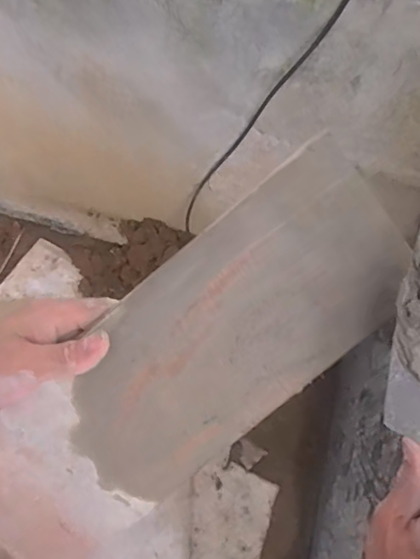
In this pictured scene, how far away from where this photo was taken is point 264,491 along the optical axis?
1.376 metres

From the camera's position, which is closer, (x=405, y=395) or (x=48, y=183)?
(x=405, y=395)

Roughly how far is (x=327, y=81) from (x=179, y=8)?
316 mm

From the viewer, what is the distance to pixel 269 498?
137.8 centimetres

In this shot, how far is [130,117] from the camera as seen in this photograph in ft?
4.262

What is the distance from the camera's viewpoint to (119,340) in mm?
334

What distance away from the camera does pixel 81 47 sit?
113.2 centimetres

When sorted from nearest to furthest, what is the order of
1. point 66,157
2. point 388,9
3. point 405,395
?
point 405,395 → point 388,9 → point 66,157

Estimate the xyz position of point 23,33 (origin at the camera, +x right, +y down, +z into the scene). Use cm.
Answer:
(-40.8, -53.7, 112.6)

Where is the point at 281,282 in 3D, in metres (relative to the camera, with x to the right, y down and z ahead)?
(0.046, 0.002, 0.345)

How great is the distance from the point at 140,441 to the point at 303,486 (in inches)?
46.87

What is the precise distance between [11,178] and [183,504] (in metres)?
1.087

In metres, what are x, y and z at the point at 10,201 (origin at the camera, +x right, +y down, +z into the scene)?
(-0.653, -0.255, 1.676)

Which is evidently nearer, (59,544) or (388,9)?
(59,544)

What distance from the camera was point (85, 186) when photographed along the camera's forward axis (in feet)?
5.159

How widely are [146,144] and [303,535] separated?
1.093 meters

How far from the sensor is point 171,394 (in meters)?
0.348

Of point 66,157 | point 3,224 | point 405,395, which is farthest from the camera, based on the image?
point 3,224

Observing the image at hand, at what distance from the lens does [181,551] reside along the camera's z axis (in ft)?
4.151

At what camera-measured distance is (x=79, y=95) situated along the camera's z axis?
1.272 metres

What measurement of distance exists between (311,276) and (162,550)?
114.1 cm

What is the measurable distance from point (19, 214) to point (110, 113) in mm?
588

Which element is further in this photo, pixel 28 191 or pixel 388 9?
pixel 28 191
